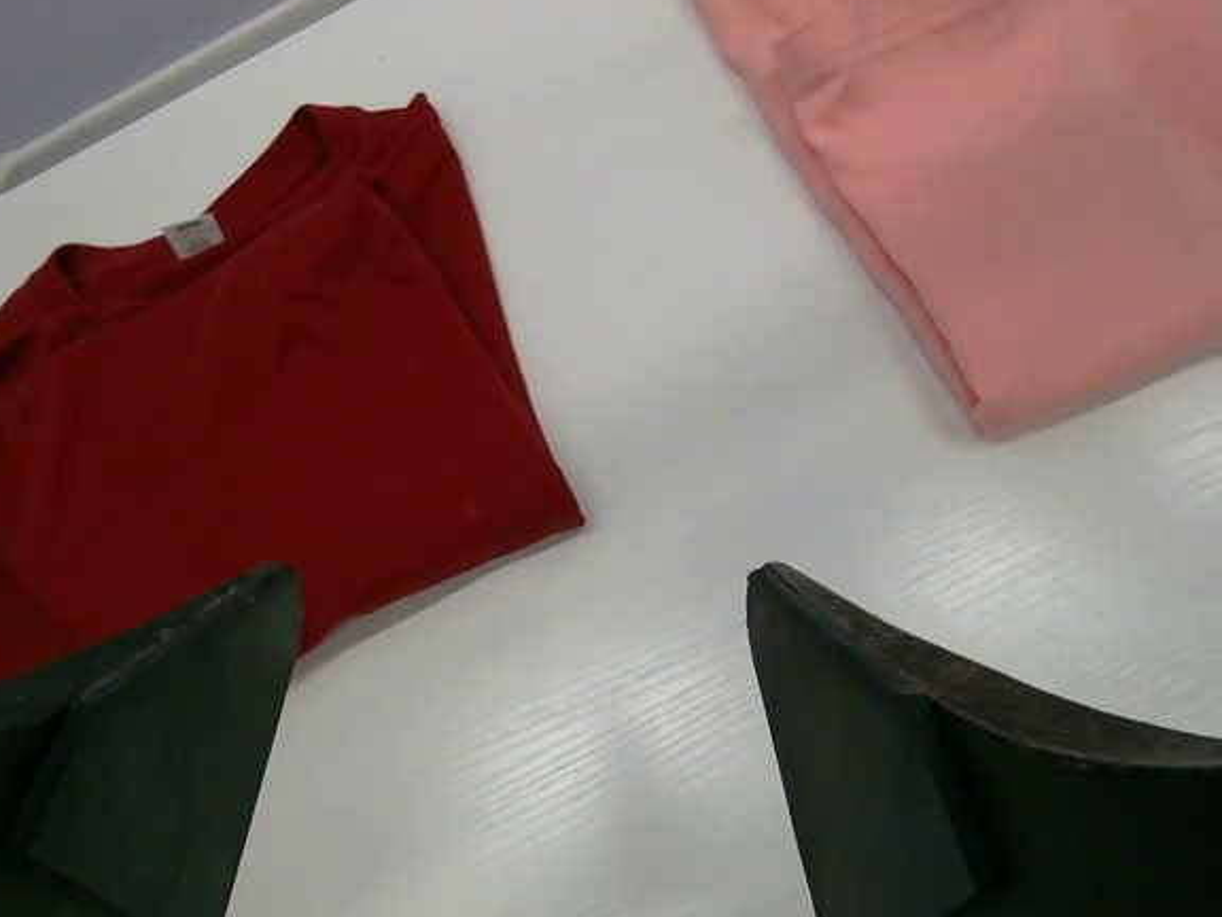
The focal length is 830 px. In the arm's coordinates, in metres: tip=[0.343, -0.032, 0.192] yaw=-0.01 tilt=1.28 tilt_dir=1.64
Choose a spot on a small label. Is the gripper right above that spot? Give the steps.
Small label: pixel (191, 236)
Where the gripper would land: (654, 703)
Offset right in the image ≈ -0.217 m
Offset up in the image ≈ 0.232 m
Image right, in the arm's axes = (cos(yaw), sin(yaw)) = (cos(-0.01), sin(-0.01)) = (1.000, -0.010)
Image up, in the arm's axes = (-sin(yaw), cos(yaw)) = (0.010, 1.000)
Move = offset right × image right + offset up × image up = -0.217 × (1.000, -0.010) + 0.232 × (0.010, 1.000) = (-0.215, 0.234) m
Goal = tip + move = (0.343, -0.032) + (-0.215, 0.234) = (0.128, 0.202) m
Length of the move = √((-0.215)² + 0.234²) = 0.318 m
Lined up (within 0.02 m)? 0.318 ≥ 0.02, so no
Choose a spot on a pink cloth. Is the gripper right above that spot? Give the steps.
Pink cloth: pixel (1002, 130)
Where the gripper would land: (654, 703)
Offset right in the image ≈ 0.159 m
Offset up in the image ≈ 0.222 m
Image right, in the arm's axes = (cos(yaw), sin(yaw)) = (cos(-0.01), sin(-0.01)) = (1.000, -0.010)
Image up, in the arm's axes = (-sin(yaw), cos(yaw)) = (0.010, 1.000)
Move = offset right × image right + offset up × image up = 0.159 × (1.000, -0.010) + 0.222 × (0.010, 1.000) = (0.161, 0.220) m
Goal = tip + move = (0.343, -0.032) + (0.161, 0.220) = (0.504, 0.188) m
Length of the move = √(0.161² + 0.220²) = 0.273 m
Lined up (within 0.02 m)? 0.273 ≥ 0.02, so no
